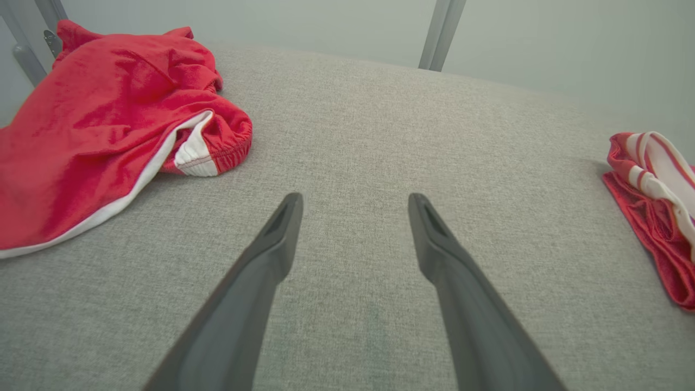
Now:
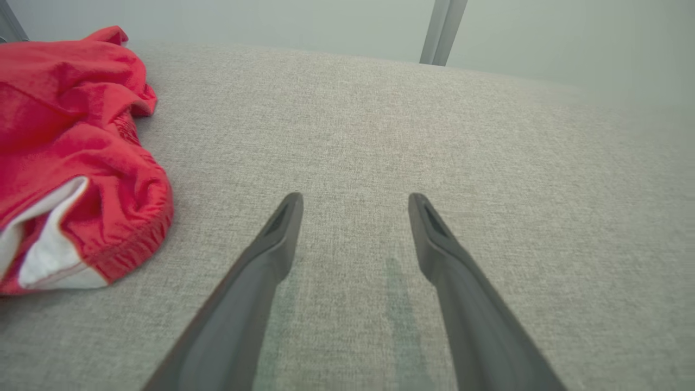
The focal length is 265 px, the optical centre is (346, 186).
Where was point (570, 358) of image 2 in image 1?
[487, 228]
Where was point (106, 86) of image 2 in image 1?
[198, 66]
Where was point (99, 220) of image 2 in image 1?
[218, 135]
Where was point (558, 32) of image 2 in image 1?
[539, 46]
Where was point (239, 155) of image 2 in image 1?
[285, 116]
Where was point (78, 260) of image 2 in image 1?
[208, 154]
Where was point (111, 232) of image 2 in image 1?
[227, 141]
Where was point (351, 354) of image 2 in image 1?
[358, 214]
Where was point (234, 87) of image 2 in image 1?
[275, 76]
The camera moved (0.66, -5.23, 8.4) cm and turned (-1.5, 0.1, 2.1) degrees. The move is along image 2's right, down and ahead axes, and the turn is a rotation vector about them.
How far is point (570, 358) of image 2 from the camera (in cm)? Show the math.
Same point in image 1: (487, 228)
Lens distortion: too large to triangulate
Depth: about 10.8 cm
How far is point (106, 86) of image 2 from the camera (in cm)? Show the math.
Same point in image 1: (198, 66)
Lens distortion: too large to triangulate
Depth: about 16.4 cm
